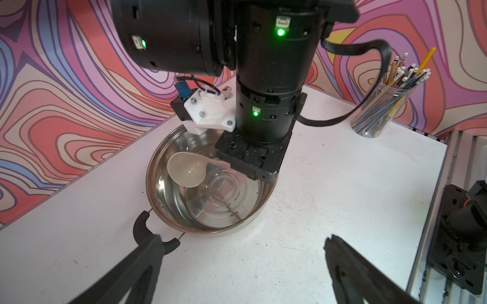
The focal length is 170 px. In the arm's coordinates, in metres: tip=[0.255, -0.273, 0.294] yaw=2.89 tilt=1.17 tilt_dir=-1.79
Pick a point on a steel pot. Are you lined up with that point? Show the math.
Steel pot: at (158, 194)
Where the gripper would land if it went straight down: (254, 286)
Offset right in the image ≈ -0.173 m
Offset up in the image ≈ 0.122 m
Image right, in the arm's axes = (cos(yaw), sin(yaw)) = (cos(2.89), sin(2.89)) = (-0.969, 0.249)
Image up, in the arm's axes = (-sin(yaw), cos(yaw)) = (-0.249, -0.969)
Move = offset right · image right + offset up · image up = -0.173 · (-0.969, 0.249) + 0.122 · (-0.249, -0.969) = (0.137, -0.161) m
Goal = tip + move = (0.255, -0.273) + (0.137, -0.161) = (0.392, -0.434) m
Distance to move = √(0.137² + (-0.161)²) = 0.211 m
Lined up (within 0.02 m)? 0.211 ≥ 0.02, so no
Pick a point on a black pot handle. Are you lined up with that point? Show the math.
Black pot handle: at (139, 228)
Where the gripper would land if it went straight down: (254, 286)
Offset right in the image ≈ -0.175 m
Offset up in the image ≈ 0.061 m
Image right, in the arm's axes = (cos(yaw), sin(yaw)) = (cos(2.89), sin(2.89)) = (-0.969, 0.249)
Image up, in the arm's axes = (-sin(yaw), cos(yaw)) = (-0.249, -0.969)
Move = offset right · image right + offset up · image up = -0.175 · (-0.969, 0.249) + 0.061 · (-0.249, -0.969) = (0.154, -0.103) m
Goal = tip + move = (0.255, -0.273) + (0.154, -0.103) = (0.409, -0.376) m
Distance to move = √(0.154² + (-0.103)²) = 0.185 m
Lined up (within 0.02 m)? 0.185 ≥ 0.02, so no
